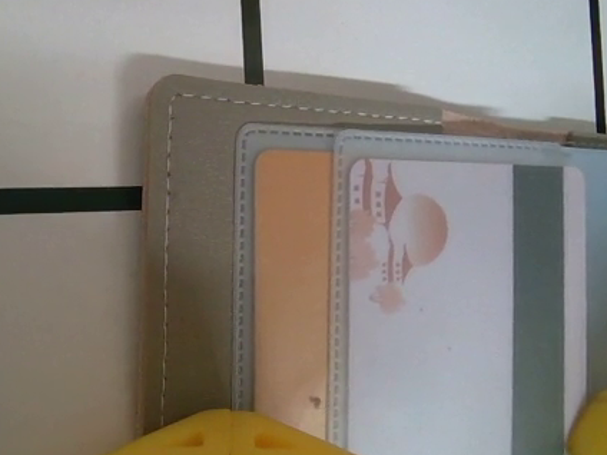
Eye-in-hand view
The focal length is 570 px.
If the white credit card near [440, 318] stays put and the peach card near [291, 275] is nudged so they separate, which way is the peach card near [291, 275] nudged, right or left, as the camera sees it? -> left
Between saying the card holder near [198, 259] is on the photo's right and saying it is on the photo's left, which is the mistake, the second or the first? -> the first
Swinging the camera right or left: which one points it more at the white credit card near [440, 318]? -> right
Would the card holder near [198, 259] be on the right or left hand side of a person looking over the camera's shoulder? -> left
